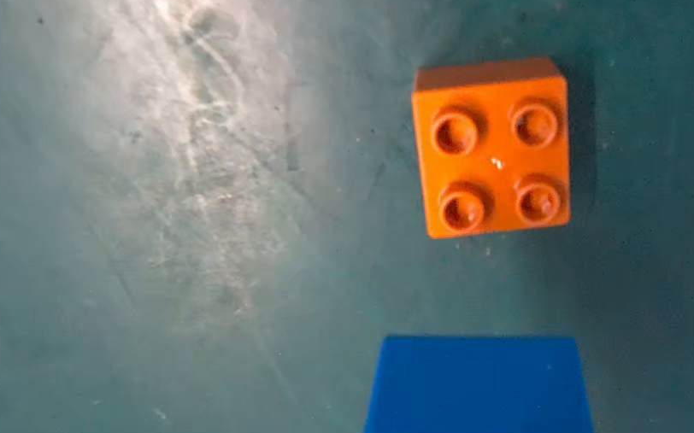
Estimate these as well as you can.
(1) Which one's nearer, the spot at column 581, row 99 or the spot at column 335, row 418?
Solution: the spot at column 581, row 99
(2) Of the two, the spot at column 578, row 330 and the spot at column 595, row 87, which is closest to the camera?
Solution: the spot at column 595, row 87
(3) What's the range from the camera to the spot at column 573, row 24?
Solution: about 4.8 in
